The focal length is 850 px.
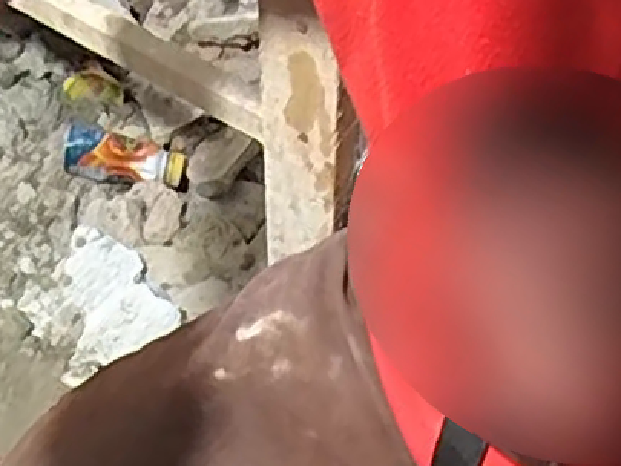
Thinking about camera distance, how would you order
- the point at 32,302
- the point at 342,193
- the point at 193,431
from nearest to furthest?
1. the point at 193,431
2. the point at 342,193
3. the point at 32,302

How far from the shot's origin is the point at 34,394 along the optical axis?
83.6 centimetres

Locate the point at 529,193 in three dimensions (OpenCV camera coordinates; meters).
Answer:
(0.074, -0.013, 0.290)

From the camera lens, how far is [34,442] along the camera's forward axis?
57.6 centimetres

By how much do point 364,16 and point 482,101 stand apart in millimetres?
62

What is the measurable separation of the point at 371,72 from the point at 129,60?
16.92 inches

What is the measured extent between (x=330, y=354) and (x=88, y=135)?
0.522 metres

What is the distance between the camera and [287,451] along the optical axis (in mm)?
542

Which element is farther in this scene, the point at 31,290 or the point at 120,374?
the point at 31,290

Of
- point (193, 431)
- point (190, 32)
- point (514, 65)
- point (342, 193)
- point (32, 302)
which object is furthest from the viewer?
point (190, 32)

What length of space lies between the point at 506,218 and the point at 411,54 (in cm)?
6.9

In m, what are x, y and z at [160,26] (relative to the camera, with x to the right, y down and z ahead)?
(-0.201, -0.275, 1.137)

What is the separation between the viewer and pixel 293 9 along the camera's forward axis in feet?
1.663

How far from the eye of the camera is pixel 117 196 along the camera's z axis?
1013 mm

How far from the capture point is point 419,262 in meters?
0.365

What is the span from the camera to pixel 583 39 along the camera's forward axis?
0.231 m

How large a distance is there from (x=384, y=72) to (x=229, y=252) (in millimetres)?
661

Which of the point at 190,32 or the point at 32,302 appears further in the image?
the point at 190,32

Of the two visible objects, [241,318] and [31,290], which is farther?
[31,290]

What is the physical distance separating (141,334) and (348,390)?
1.125 feet

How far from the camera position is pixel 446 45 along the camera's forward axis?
269mm

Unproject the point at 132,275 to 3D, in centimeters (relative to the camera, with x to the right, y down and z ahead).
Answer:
(-18.6, 4.4, 88.8)

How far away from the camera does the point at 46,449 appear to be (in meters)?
0.562
